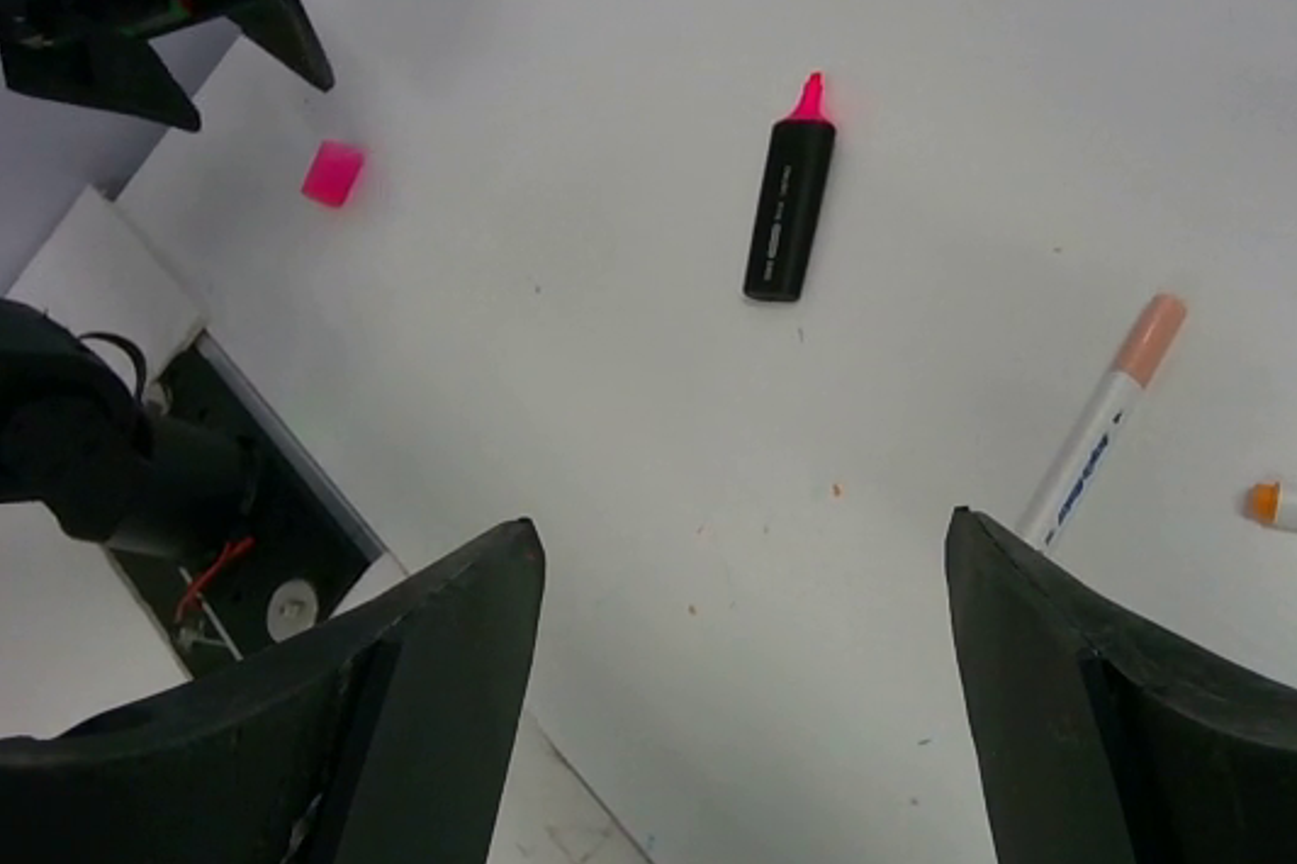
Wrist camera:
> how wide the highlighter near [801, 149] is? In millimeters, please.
About 26 millimeters across.
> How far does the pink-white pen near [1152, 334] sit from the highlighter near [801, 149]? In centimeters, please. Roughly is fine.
15 centimeters
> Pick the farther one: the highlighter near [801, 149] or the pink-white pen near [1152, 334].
I think the highlighter.
